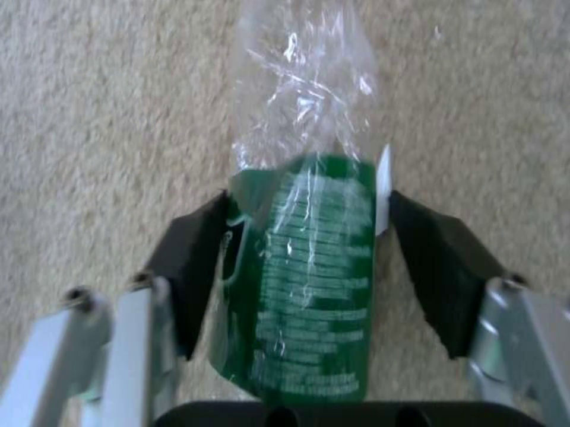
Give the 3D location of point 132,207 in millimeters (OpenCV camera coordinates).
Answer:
(-79, -2, 147)

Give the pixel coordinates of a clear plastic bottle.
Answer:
(309,284)

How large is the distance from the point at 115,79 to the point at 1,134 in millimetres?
94

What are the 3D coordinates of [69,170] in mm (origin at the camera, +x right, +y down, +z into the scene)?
(-122, -18, 160)

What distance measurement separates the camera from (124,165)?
0.484 feet

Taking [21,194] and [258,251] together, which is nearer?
[258,251]

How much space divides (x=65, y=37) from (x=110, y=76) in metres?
0.04

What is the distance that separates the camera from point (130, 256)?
0.15 metres

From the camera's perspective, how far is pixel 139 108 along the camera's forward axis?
14.7cm

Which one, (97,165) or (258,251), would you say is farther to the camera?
(97,165)

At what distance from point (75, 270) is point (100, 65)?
0.280ft

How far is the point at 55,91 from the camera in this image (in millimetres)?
167

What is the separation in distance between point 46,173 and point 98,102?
1.88 inches

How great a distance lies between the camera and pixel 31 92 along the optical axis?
0.17 metres

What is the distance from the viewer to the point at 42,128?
16.9cm

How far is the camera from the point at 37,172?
0.17 metres

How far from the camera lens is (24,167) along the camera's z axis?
0.17 metres
